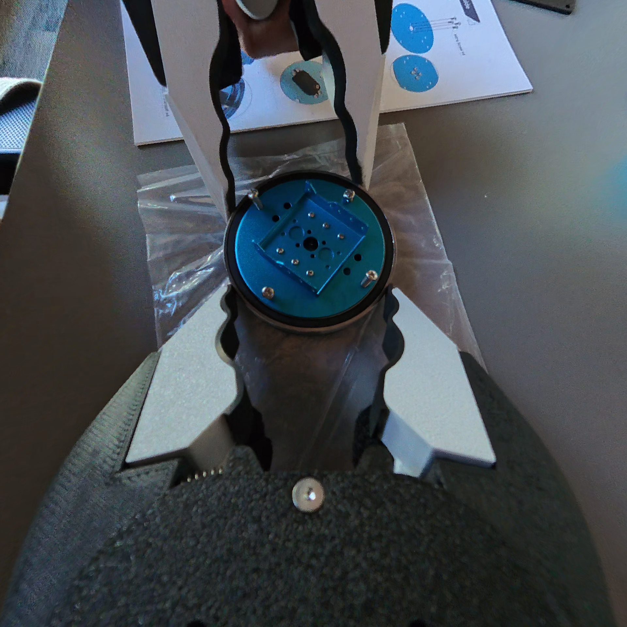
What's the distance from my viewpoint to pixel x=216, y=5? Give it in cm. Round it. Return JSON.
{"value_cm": 10}
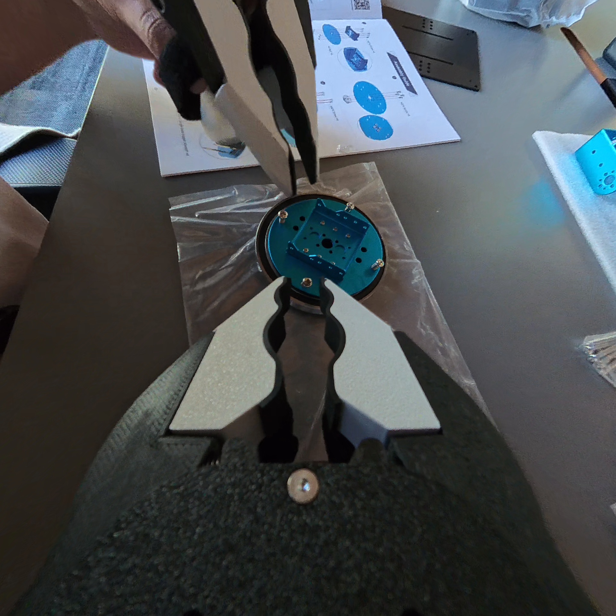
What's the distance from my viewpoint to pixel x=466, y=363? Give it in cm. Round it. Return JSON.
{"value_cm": 18}
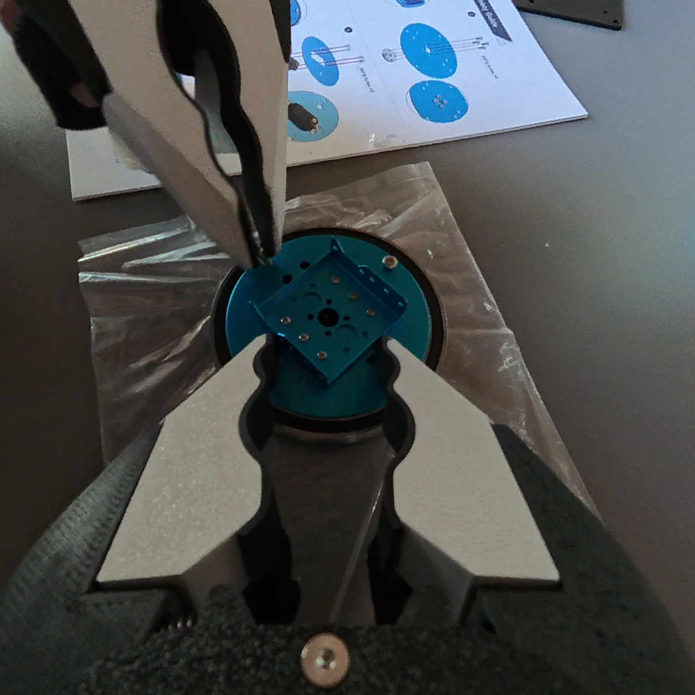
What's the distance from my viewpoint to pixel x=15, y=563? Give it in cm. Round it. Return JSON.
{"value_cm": 13}
